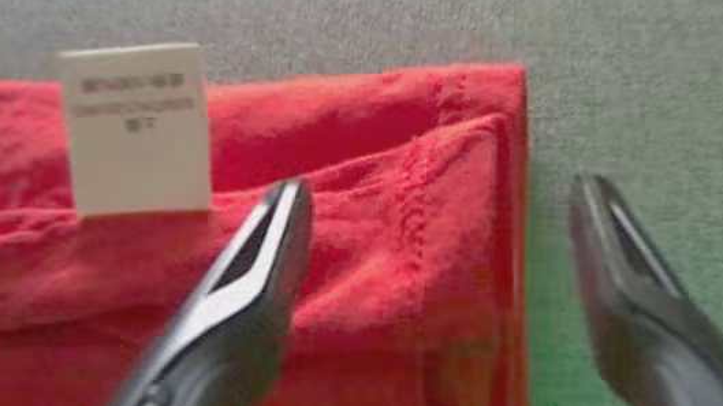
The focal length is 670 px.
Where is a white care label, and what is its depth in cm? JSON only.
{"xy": [131, 86], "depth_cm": 12.8}
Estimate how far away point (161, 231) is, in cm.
13.2
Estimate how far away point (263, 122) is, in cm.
14.9
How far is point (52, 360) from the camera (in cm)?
13.6
